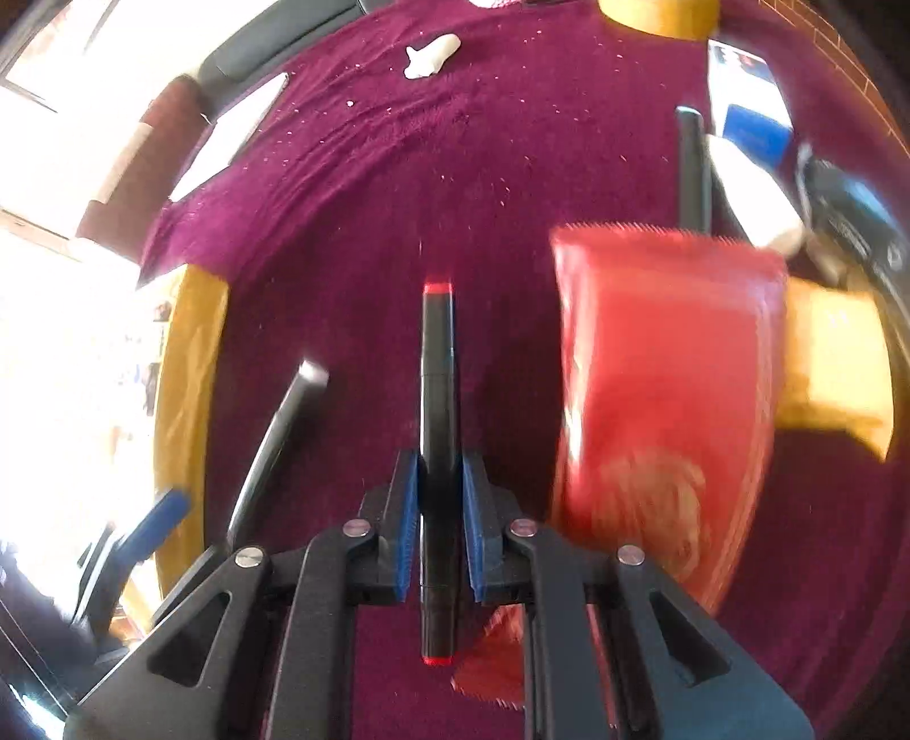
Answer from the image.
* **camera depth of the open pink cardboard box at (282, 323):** Open pink cardboard box not visible.
* **the black marker at (437, 456) width:** 0.012 meters.
